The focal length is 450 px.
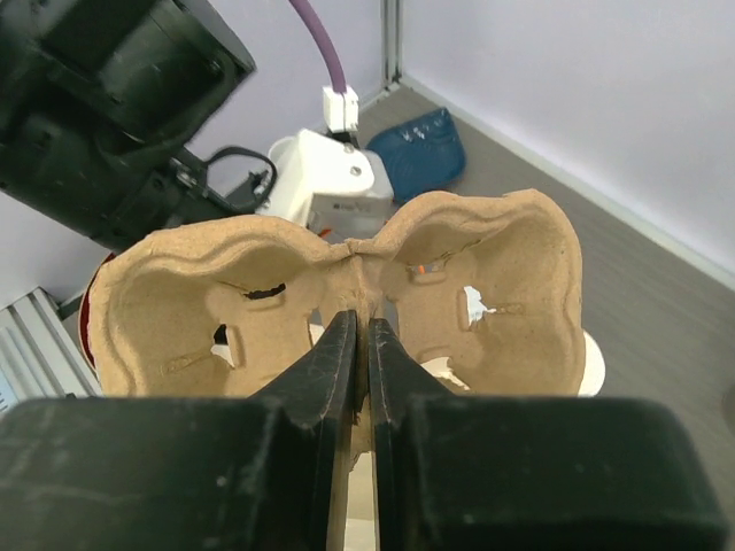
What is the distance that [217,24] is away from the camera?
181 millimetres

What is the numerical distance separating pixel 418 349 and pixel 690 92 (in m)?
0.555

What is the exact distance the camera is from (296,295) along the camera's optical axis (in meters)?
0.176

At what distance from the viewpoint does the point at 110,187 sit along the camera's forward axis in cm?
19.7

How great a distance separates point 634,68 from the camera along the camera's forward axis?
0.559 metres

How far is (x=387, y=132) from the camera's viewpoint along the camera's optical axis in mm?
750

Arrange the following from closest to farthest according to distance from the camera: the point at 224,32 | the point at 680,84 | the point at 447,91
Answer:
the point at 224,32
the point at 680,84
the point at 447,91

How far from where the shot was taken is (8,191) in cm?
18.5

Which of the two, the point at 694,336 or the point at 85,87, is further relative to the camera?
the point at 694,336

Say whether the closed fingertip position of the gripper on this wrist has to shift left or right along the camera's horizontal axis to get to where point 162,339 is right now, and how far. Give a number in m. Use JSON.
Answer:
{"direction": "left", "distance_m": 0.075}

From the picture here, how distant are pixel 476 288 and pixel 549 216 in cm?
4.5

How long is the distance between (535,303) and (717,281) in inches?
23.57

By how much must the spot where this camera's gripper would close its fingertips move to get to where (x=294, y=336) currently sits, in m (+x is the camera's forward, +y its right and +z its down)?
(0.034, -0.028, 0.007)

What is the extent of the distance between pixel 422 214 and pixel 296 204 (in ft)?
0.279

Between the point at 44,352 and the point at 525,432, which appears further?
the point at 44,352

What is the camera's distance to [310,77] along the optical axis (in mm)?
773

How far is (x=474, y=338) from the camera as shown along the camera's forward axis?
0.653ft

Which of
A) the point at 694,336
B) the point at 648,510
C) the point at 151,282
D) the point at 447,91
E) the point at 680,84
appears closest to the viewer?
the point at 648,510

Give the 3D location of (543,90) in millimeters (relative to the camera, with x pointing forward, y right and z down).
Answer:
(677, 265, -281)

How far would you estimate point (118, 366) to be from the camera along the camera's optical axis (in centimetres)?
15.7

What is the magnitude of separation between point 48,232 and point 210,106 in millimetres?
576

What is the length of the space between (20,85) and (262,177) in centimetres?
12.7

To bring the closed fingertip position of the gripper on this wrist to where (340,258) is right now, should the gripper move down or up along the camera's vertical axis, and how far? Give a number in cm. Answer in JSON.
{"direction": "up", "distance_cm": 2.3}

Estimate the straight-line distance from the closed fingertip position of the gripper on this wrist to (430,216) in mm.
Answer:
47

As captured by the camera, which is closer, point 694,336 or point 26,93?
point 26,93

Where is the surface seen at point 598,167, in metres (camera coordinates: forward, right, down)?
(0.692, 0.356, -0.167)

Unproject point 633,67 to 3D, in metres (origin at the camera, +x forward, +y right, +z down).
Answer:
(0.561, 0.333, -0.262)
